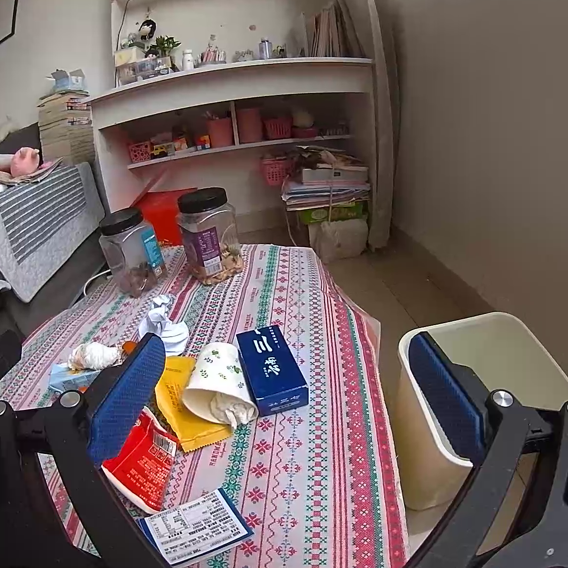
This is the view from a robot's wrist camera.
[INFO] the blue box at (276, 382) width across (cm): 5.8
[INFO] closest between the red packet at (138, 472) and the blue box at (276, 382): red packet
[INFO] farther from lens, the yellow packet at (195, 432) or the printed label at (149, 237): printed label
